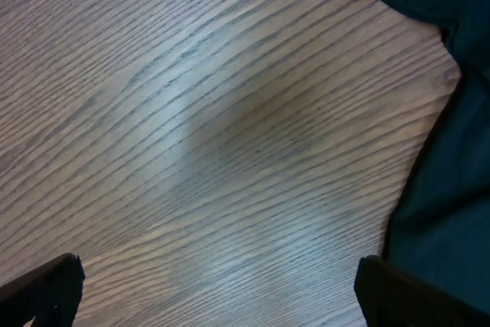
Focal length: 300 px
Prompt: What about the black garment located at (448, 245), within 8.2 in of the jaw tips? Reply YES or NO.
Response: NO.

